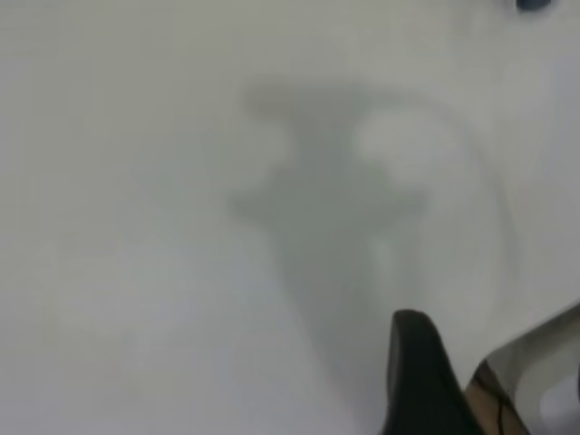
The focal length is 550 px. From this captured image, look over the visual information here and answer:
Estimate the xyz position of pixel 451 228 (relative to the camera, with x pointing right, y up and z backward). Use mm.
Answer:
(137, -4, -491)

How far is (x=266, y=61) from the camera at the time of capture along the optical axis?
478mm

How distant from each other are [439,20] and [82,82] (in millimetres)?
310

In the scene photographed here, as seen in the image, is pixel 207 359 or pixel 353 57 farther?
pixel 207 359

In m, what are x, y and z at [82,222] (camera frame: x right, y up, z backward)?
(-0.197, 0.002, -0.513)

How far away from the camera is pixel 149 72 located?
0.486 meters

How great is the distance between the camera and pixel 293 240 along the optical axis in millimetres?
503

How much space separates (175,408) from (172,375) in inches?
1.29

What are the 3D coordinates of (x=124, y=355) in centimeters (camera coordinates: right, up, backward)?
(-16.3, -12.5, -53.1)

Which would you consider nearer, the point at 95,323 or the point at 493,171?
the point at 493,171

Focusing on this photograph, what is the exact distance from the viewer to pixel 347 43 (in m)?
0.471

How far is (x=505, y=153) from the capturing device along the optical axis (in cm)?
47.8

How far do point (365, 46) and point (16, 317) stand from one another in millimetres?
407

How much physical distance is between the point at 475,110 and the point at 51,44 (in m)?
0.370

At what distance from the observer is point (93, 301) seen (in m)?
0.525

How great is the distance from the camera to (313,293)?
0.509 metres

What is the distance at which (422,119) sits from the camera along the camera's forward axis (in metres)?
0.478

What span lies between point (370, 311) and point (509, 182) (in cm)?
16.6

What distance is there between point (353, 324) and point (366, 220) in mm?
98

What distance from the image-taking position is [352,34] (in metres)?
0.470

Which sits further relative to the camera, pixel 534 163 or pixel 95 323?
pixel 95 323
